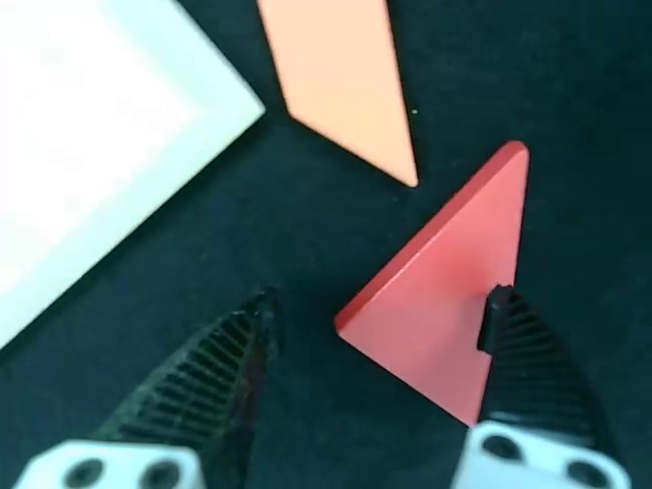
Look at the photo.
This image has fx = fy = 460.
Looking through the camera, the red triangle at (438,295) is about 12.9 cm away.
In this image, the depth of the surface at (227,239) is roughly 12.5 cm.
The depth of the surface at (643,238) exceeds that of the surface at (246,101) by 2.3 cm.
